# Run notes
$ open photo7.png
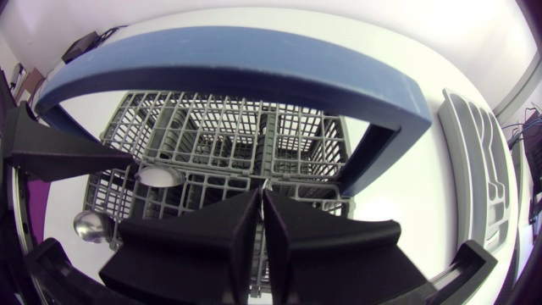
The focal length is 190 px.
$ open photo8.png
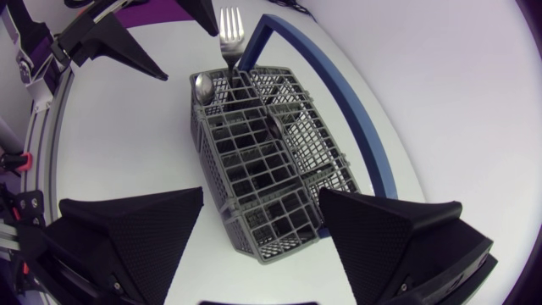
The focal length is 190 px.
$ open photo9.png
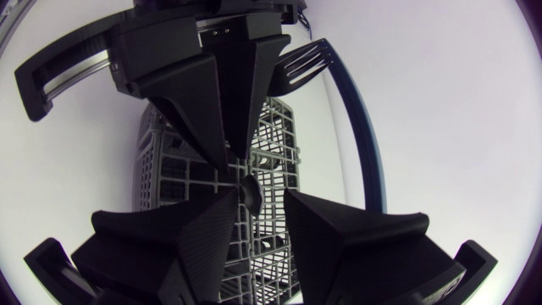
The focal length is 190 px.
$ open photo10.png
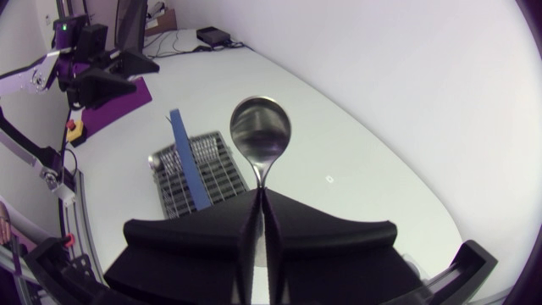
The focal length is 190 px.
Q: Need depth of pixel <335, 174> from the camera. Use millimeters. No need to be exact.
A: Roughly 472 mm
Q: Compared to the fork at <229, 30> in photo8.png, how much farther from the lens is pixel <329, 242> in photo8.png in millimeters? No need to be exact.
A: Roughly 125 mm
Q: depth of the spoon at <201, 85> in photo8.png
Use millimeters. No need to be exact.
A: Roughly 183 mm
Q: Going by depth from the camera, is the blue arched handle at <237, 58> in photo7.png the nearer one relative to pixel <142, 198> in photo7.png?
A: Yes
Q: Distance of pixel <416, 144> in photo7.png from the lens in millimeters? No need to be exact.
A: Roughly 254 mm
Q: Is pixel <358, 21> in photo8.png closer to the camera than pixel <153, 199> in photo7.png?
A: No
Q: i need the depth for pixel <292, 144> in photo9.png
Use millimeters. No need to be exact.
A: Roughly 212 mm
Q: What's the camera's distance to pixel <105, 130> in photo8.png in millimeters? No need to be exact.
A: Roughly 247 mm
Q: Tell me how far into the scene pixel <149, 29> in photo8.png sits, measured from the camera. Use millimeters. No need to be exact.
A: Roughly 385 mm
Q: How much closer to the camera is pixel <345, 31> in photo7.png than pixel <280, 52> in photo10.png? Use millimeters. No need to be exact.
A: 385 mm
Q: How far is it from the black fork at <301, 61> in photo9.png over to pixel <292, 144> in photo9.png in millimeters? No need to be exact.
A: Roughly 108 mm
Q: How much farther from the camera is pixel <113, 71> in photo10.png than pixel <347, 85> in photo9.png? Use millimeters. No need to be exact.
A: 127 mm
